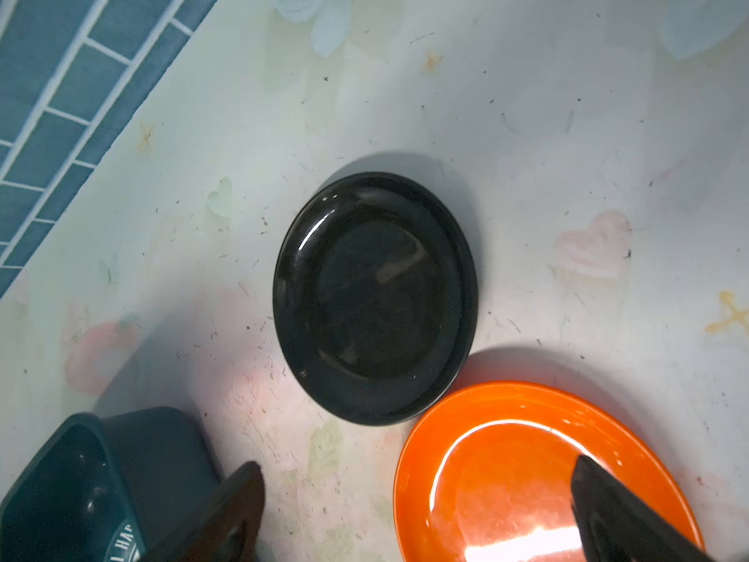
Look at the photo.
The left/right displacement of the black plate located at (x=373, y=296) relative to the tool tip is 2.4 centimetres to the left.
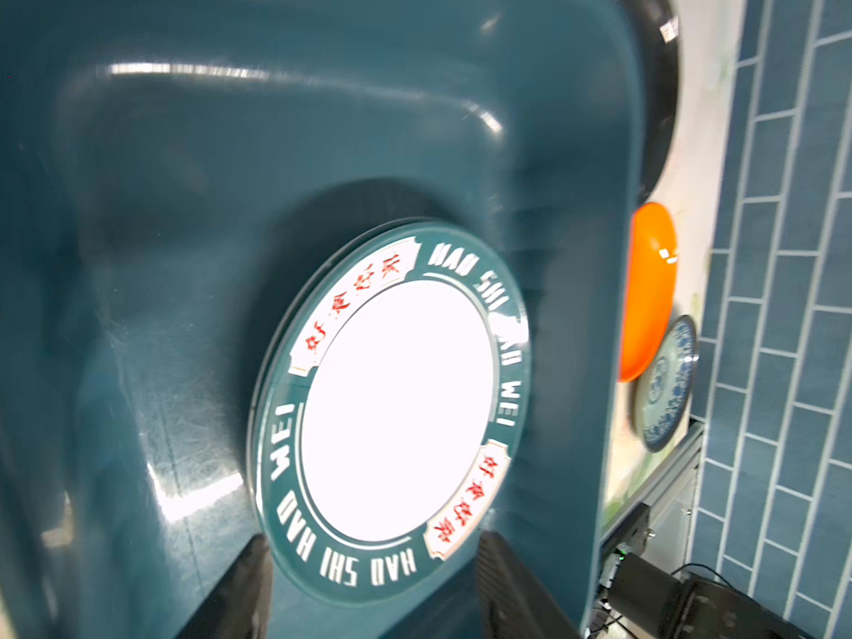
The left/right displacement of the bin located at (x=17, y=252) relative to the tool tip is 10.2 centimetres to the left.
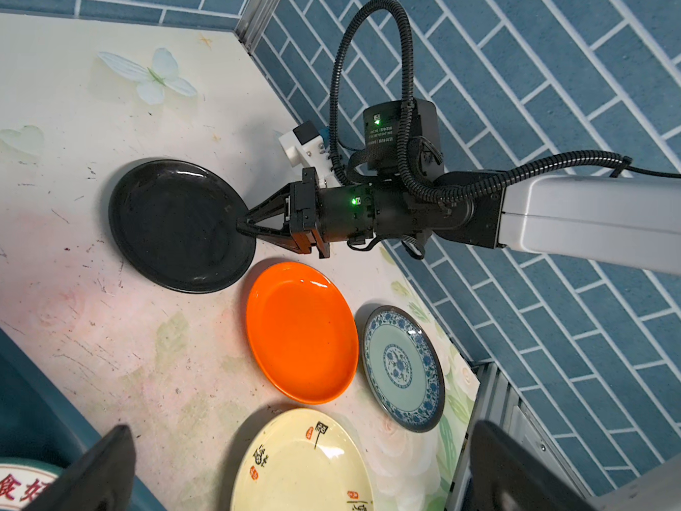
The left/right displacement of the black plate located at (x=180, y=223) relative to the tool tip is 12.5 centimetres to the left.
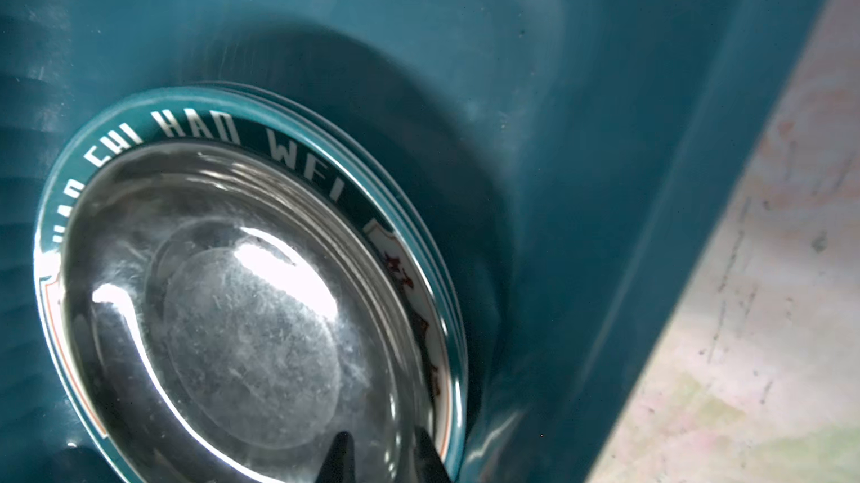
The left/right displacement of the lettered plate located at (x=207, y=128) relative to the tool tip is 4.6 centimetres to the left.
